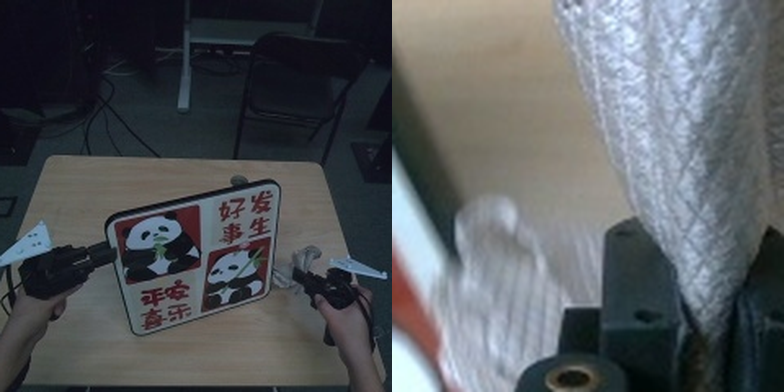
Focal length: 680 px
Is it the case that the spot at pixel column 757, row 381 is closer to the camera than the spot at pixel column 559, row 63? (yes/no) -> yes
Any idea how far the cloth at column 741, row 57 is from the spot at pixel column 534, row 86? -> 22.2 centimeters
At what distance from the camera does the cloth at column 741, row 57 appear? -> 7.2 centimeters
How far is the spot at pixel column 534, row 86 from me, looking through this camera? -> 28.8 centimeters
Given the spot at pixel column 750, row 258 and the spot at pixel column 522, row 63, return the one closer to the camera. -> the spot at pixel column 750, row 258
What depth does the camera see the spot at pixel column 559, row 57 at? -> 29.5 centimeters
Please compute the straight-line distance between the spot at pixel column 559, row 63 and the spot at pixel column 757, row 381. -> 23.2 centimeters
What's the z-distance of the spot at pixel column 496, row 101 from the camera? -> 29.0 centimeters
